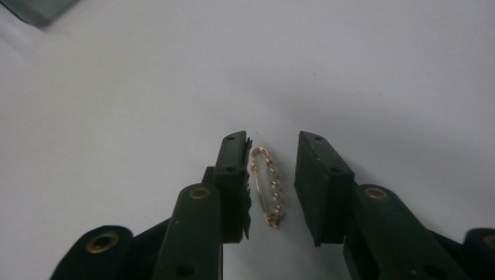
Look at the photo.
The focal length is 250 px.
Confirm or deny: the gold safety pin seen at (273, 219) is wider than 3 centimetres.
no
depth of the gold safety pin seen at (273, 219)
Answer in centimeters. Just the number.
11.4
